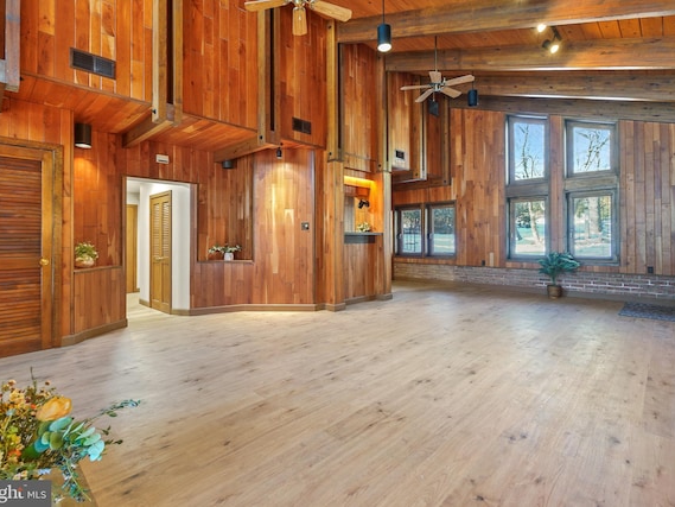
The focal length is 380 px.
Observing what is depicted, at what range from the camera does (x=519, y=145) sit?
27.3ft

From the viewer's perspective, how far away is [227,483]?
1.78 meters

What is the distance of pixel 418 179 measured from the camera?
908 centimetres

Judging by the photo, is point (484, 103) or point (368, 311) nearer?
point (368, 311)

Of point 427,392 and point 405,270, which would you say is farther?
point 405,270

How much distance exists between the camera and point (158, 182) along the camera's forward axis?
5.62 meters

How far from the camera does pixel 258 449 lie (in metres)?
2.07

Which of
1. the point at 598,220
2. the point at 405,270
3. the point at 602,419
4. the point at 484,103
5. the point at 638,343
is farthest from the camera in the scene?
the point at 405,270

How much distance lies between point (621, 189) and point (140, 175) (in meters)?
8.17

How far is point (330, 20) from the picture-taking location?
6.00 meters

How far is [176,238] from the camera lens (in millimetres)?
6129

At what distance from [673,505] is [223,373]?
9.74 feet

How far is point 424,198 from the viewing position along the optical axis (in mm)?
9926

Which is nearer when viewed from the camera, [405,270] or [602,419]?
[602,419]

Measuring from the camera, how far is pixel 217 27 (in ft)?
15.6

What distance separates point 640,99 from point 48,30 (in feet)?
24.6

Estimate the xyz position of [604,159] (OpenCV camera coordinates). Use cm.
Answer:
(517, -181, 715)

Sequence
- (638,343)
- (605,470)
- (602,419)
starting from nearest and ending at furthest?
(605,470) < (602,419) < (638,343)

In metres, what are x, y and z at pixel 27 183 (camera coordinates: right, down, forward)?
(-3.22, -0.73, 4.03)

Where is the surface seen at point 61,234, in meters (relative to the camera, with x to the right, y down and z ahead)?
(-3.02, -0.21, 4.22)

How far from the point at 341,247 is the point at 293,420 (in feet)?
13.1

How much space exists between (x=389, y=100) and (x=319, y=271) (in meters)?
3.66

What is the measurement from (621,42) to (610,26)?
1.09 ft
